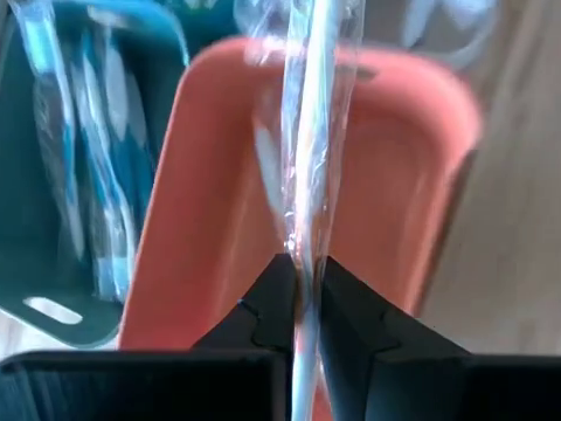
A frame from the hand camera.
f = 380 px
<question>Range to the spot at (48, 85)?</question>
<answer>24.7 cm</answer>
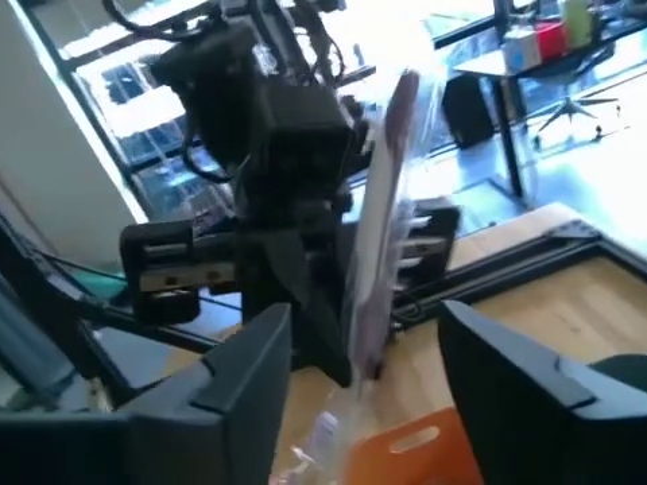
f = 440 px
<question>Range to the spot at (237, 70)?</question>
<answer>25.1 cm</answer>
